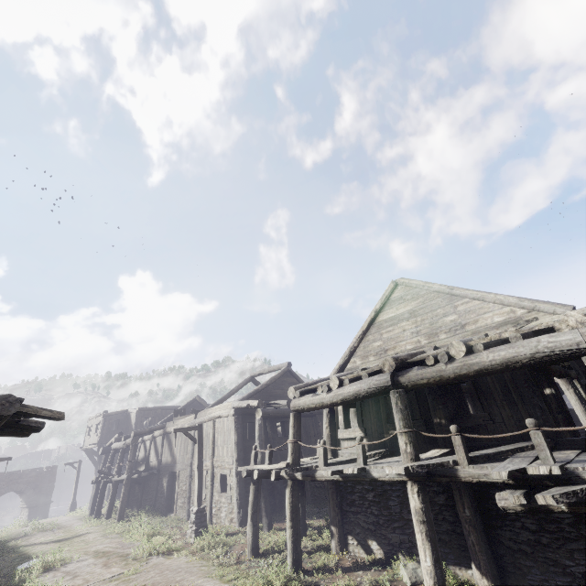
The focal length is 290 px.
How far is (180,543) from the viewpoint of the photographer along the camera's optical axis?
1276 centimetres

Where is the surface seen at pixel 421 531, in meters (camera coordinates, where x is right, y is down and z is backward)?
(2.87, 5.33, -6.55)

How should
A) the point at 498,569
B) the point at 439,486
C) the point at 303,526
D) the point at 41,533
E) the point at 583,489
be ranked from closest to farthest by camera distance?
the point at 583,489, the point at 498,569, the point at 439,486, the point at 303,526, the point at 41,533

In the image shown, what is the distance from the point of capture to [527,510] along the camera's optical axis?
547cm

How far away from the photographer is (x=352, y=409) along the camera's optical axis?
530 inches

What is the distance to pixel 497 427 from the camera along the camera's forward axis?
804cm

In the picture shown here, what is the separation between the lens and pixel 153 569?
33.3ft

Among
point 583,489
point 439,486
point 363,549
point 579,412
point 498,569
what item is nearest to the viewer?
point 583,489

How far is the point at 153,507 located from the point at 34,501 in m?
25.0

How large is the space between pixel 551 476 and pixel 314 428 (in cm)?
1420

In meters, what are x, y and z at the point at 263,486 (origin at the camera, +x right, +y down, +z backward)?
(-1.40, 9.08, -13.74)

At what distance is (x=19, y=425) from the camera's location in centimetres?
663

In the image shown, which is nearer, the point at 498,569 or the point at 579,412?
the point at 498,569

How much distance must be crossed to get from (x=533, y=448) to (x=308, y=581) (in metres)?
7.20

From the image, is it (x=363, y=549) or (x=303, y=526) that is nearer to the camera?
(x=363, y=549)

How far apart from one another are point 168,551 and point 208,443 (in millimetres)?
6356

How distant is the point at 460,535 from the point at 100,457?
33978 mm

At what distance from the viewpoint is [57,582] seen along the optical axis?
9633mm

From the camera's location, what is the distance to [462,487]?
784 centimetres

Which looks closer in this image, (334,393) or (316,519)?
(334,393)

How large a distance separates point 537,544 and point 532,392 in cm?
342

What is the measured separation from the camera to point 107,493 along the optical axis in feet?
95.3

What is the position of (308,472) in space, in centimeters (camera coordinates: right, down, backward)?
(49, 575, -941)
